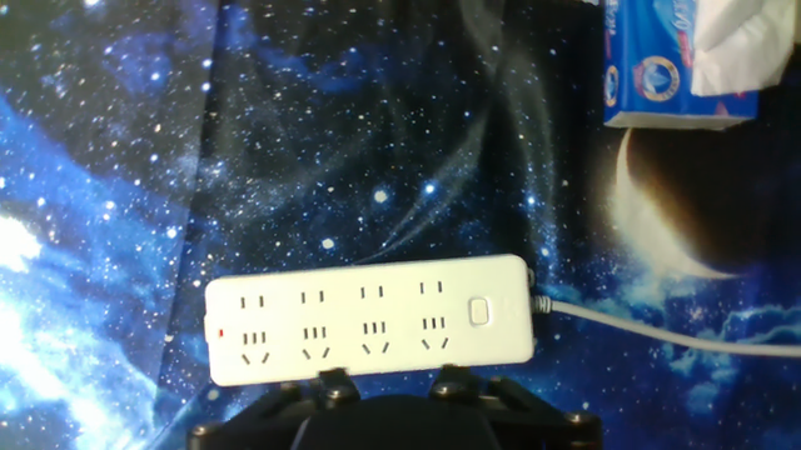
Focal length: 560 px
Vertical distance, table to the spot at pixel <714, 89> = 42 mm
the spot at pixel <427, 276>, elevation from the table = 27 mm
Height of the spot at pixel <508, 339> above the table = 23 mm
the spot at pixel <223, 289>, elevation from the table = 29 mm
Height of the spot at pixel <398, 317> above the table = 27 mm
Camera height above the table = 426 mm
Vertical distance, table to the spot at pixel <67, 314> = 0 mm
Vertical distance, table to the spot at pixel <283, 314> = 29 mm
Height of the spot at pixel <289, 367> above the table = 29 mm
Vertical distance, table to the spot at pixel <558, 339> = 0 mm
